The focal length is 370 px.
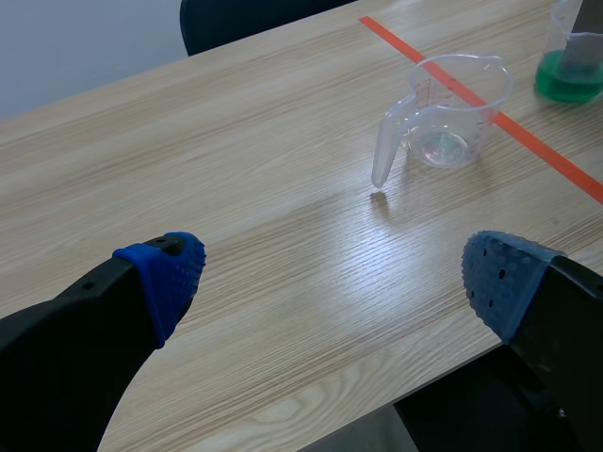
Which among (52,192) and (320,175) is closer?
(320,175)

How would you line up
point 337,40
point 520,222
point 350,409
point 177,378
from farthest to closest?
point 337,40 > point 520,222 > point 177,378 > point 350,409

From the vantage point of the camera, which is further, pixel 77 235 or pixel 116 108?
pixel 116 108

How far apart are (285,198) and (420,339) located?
194 millimetres

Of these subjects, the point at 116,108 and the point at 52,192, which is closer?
the point at 52,192

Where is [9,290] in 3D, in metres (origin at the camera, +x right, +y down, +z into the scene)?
(-0.290, 0.056, 0.361)

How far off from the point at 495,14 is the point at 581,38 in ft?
0.808

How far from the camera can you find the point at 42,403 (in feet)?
0.209

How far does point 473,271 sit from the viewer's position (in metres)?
0.110

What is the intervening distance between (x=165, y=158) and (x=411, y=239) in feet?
1.008

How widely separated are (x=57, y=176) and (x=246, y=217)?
0.263 meters

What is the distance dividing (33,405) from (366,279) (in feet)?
0.925

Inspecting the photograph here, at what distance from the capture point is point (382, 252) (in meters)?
0.339

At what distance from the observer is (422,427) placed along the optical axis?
0.470m

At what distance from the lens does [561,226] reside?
333 millimetres

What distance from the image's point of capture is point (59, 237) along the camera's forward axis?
15.57 inches

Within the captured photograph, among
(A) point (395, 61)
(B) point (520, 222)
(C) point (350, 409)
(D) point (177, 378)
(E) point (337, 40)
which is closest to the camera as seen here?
(C) point (350, 409)

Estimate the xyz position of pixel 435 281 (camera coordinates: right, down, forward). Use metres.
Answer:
(0.113, 0.041, 0.316)

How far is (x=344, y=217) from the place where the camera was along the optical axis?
368 millimetres

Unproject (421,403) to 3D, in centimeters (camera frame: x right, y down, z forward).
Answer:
(15.5, 22.5, 48.5)

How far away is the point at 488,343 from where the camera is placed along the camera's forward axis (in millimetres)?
281

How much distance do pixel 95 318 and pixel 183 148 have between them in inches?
16.55

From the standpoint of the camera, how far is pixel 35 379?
6.2 cm
